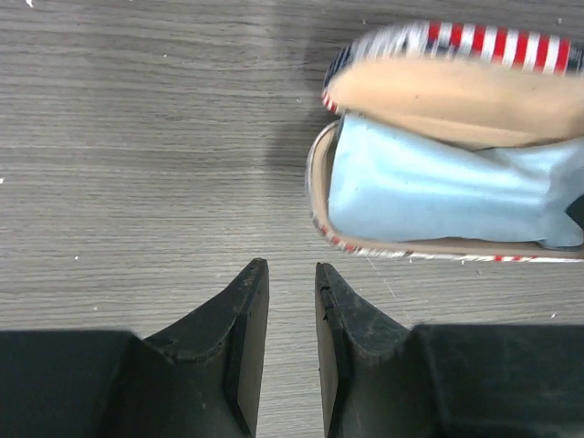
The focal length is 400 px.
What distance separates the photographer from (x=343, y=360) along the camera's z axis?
61 millimetres

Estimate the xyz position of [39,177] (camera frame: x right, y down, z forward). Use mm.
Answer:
(-109, -18, 171)

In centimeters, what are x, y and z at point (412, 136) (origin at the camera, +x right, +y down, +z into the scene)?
(5.2, -3.6, 16.9)

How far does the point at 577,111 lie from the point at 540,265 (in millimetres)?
122

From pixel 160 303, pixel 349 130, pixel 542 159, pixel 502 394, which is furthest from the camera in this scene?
pixel 160 303

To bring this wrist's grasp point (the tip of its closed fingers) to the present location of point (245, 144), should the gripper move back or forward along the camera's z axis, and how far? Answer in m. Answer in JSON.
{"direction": "forward", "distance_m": 0.031}

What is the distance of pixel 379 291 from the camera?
230mm

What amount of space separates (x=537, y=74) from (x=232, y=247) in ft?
0.484

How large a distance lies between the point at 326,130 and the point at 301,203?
4.4 cm

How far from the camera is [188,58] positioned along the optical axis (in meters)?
0.162

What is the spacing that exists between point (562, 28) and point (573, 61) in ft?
0.255

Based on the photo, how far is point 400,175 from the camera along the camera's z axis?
0.558ft

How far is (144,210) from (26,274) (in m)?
0.065

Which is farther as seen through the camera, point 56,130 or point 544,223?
point 544,223

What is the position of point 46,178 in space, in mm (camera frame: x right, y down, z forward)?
(-107, -18, 171)

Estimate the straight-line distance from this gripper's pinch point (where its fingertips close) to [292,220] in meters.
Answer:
0.055

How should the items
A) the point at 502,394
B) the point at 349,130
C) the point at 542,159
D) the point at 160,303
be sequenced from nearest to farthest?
the point at 502,394 → the point at 349,130 → the point at 542,159 → the point at 160,303

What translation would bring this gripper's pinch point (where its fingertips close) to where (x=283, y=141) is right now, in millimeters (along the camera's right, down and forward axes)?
(-3, -55, 34)

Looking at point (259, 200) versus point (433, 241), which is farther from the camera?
point (259, 200)

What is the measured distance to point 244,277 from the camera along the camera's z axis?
123mm

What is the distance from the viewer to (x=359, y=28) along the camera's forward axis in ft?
0.554

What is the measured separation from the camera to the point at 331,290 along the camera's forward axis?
10.8 centimetres

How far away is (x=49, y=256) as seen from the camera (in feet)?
0.610

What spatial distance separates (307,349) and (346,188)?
0.119m

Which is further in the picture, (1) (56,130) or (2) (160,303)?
(2) (160,303)

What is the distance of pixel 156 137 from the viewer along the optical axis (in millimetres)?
172

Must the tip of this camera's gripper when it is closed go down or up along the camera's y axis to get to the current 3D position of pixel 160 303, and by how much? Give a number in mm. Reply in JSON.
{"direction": "down", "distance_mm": 25}
